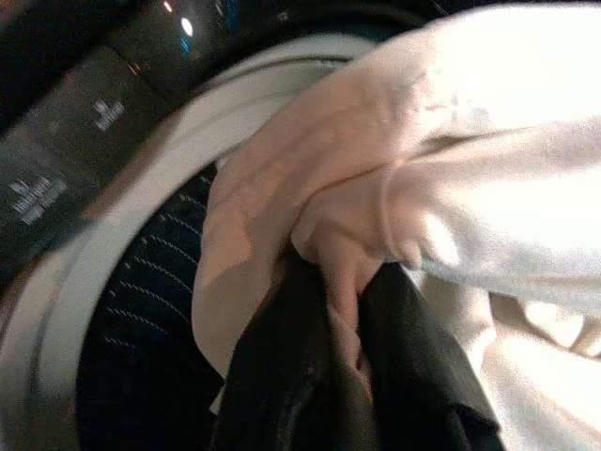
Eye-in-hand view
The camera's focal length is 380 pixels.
| viewer distance to the surface at (485, 286) | 2.9 inches |
| the washer drum at (142, 310) depth estimate | 17.8 inches |
| the surface at (581, 110) distance from lens | 2.8 inches |
| farther object (the surface at (378, 236) | the surface at (250, 144)) | The surface at (250, 144) |
